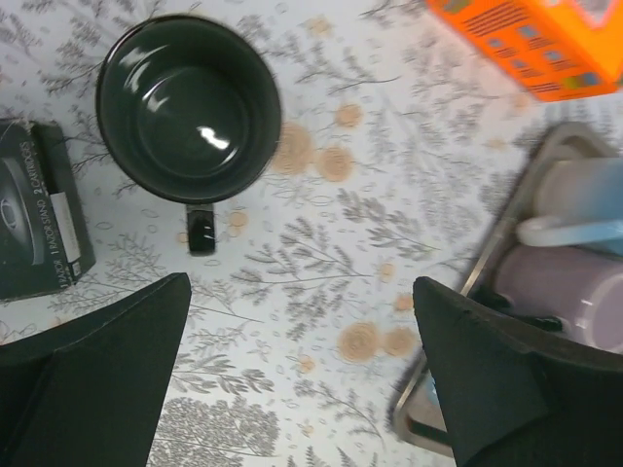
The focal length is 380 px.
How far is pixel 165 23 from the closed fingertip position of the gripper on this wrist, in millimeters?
138

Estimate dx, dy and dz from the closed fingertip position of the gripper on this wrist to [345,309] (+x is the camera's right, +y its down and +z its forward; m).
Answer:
(0.037, 0.046, 0.185)

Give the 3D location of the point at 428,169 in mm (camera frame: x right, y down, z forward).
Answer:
(108, -58, 329)

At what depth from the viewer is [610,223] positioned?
0.296 metres

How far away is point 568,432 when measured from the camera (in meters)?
0.063

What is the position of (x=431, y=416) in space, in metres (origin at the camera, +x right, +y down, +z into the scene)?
(0.130, 0.184, 0.387)

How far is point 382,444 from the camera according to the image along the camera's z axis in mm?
377

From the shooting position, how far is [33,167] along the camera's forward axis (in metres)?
0.204

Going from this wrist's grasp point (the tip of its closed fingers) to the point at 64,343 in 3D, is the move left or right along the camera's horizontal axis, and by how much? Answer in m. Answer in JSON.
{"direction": "left", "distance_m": 0.049}

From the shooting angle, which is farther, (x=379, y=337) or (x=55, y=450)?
(x=379, y=337)

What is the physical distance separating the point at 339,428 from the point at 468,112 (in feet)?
1.019

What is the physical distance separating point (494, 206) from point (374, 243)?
0.414 feet

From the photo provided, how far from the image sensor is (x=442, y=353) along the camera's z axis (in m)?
0.118

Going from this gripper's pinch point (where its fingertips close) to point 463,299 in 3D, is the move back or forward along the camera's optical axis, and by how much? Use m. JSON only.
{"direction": "back", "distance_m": 0.037}

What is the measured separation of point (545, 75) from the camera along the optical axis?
0.305 m

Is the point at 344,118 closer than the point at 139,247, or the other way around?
the point at 139,247

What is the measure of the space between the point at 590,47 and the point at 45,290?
38.7 centimetres

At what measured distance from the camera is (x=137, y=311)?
105mm

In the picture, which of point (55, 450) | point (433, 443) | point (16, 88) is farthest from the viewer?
point (433, 443)

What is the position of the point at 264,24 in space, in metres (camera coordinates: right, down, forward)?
(-0.028, -0.151, 0.270)

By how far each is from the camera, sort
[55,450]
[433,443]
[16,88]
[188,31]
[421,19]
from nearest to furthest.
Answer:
[55,450]
[188,31]
[16,88]
[421,19]
[433,443]

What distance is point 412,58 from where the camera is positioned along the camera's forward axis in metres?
0.304

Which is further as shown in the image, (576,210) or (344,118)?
(576,210)

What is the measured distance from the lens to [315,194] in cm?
30.6

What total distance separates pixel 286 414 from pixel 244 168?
0.235m

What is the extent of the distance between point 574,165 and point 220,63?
32.5cm

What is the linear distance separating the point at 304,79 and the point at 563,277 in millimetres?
264
